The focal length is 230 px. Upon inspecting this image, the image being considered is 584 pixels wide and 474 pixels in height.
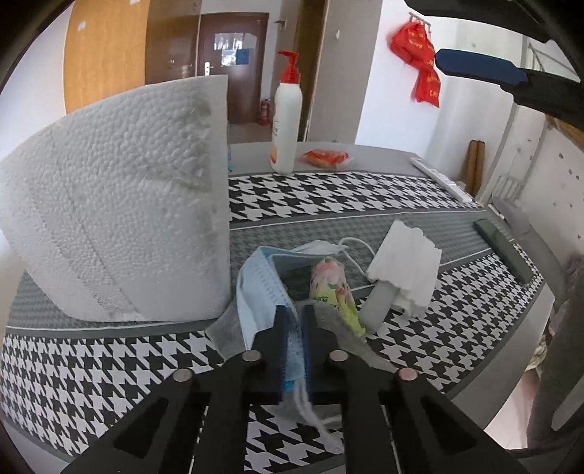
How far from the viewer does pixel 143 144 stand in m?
0.064

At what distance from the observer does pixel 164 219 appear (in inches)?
3.58

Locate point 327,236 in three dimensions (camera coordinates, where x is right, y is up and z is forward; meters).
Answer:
(0.038, 0.019, 0.250)

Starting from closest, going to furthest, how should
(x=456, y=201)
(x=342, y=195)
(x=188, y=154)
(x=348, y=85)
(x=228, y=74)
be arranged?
(x=188, y=154), (x=342, y=195), (x=456, y=201), (x=348, y=85), (x=228, y=74)

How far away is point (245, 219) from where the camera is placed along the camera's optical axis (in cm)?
25.5

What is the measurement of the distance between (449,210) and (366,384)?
413 mm

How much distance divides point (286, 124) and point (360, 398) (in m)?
0.328

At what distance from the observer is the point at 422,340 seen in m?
0.167

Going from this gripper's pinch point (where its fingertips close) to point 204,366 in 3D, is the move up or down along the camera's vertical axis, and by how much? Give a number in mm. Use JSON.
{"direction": "down", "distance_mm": 46}

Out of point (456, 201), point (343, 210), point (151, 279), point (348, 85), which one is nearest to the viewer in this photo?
point (151, 279)

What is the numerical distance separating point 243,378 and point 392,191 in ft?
1.224

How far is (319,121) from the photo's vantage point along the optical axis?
1686 millimetres

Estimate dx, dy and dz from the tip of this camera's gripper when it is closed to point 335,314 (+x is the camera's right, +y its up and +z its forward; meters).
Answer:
(0.026, -0.002, 0.001)

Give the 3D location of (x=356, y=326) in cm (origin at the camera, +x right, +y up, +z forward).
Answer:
(4.6, -5.3, 15.4)

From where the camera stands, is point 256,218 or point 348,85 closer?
point 256,218

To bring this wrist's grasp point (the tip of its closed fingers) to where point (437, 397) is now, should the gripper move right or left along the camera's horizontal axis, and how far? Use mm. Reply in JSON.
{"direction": "right", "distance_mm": 45}

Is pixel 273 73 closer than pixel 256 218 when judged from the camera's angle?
No

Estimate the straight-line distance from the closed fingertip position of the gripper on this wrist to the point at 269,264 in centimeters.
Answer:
3.2

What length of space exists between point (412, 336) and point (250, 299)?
0.471 feet

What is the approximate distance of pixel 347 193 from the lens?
12.75 inches

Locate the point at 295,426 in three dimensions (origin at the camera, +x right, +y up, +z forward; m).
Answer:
(0.001, -0.114, 0.116)

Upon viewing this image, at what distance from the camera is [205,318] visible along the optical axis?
159mm

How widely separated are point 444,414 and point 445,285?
0.710 ft

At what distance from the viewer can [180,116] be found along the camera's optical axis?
0.204 feet

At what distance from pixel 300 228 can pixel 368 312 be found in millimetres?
123

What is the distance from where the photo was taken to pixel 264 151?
1.343ft

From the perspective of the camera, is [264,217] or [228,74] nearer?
[264,217]
